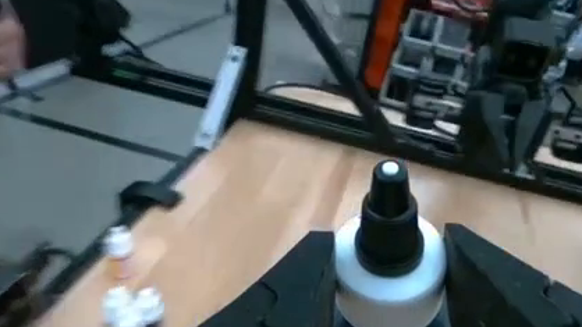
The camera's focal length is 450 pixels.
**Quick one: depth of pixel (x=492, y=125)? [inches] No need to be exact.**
15in.

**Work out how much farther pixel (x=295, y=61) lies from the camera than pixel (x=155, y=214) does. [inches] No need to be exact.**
99in.

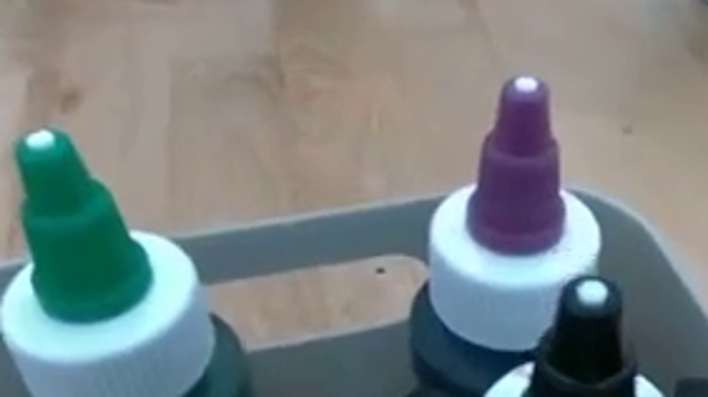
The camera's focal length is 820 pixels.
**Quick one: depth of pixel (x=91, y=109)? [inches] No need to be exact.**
14in.

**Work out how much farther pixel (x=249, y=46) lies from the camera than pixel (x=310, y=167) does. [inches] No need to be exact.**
3in.

